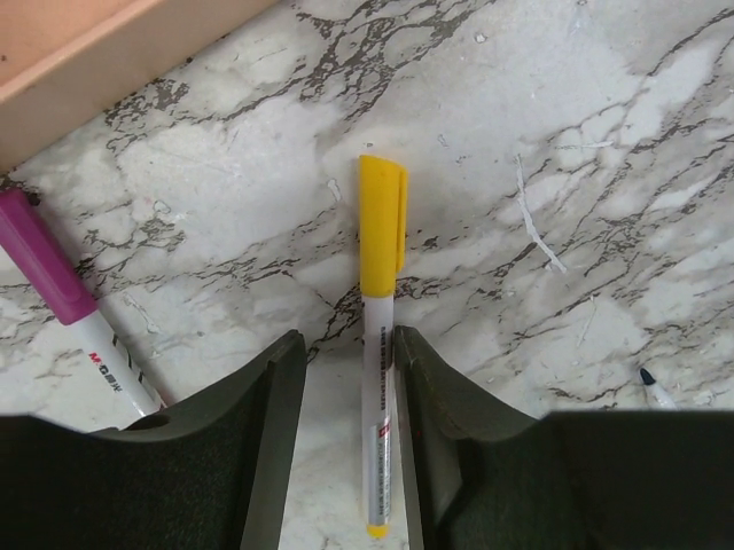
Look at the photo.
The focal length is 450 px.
the yellow cap @ (383, 178) longest dimension - 4.1 centimeters
the yellow cap @ (383, 178) grip opening - 1.4 centimeters
3D distance between the yellow cap @ (383, 178) and the purple cap @ (26, 240) - 10.1 centimeters
